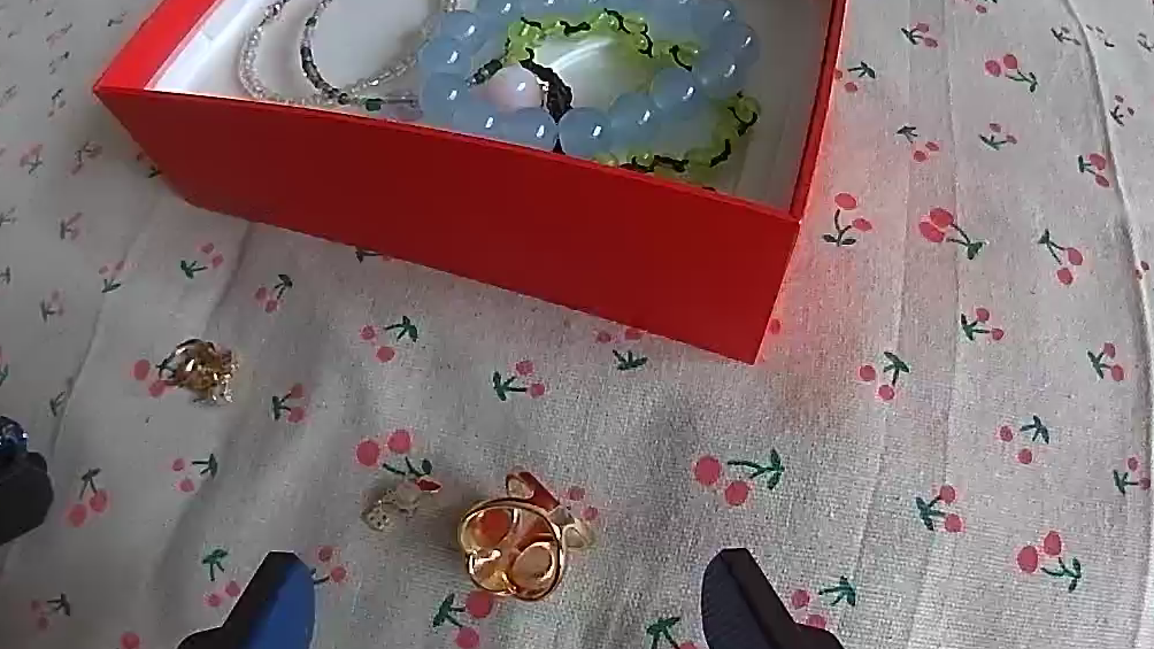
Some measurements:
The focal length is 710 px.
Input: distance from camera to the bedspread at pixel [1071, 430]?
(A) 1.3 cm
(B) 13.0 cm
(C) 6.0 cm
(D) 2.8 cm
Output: (B) 13.0 cm
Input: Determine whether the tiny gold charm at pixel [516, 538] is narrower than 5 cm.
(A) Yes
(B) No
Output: (A) Yes
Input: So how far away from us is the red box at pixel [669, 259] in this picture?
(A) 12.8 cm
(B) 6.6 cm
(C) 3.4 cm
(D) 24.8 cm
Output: (A) 12.8 cm
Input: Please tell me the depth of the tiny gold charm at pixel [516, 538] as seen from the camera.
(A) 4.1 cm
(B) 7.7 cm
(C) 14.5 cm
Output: (C) 14.5 cm
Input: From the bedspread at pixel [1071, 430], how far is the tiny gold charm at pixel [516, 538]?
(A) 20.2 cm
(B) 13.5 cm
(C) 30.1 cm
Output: (B) 13.5 cm
